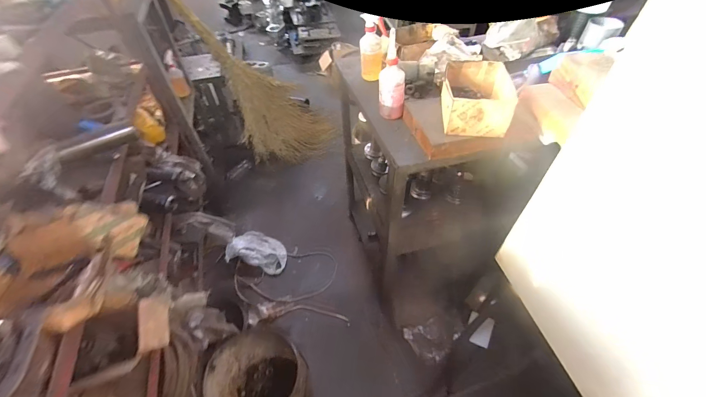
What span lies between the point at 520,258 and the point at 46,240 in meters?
1.045

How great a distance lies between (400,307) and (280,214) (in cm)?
86.2

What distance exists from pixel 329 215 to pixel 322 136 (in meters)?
0.681

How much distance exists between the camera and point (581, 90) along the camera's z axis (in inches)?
29.22

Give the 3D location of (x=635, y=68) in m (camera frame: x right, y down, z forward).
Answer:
(0.418, -0.192, 0.459)

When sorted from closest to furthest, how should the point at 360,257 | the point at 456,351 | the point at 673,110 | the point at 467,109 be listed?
1. the point at 673,110
2. the point at 467,109
3. the point at 456,351
4. the point at 360,257

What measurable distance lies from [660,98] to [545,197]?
0.944 feet

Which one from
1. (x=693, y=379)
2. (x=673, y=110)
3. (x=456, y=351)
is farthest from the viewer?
(x=456, y=351)

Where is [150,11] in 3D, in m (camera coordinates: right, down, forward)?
(-0.878, -0.810, 1.349)

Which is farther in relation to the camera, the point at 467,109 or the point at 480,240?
the point at 480,240

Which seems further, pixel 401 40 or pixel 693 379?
pixel 401 40

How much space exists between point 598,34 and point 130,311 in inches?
65.21

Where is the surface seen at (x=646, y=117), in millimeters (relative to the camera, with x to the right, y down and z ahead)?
(426, -117, 452)

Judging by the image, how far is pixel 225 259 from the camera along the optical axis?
155.1 cm

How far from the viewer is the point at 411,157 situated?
78.7 cm

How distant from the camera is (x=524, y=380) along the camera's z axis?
3.571ft

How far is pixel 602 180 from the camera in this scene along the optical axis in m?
0.542

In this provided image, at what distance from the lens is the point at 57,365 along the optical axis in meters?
0.510

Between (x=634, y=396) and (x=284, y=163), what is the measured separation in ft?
6.002

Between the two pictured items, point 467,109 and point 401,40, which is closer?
point 467,109

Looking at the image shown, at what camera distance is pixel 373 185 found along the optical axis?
1217 millimetres

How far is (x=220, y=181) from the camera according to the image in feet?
6.573

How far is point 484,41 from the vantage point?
1039 millimetres
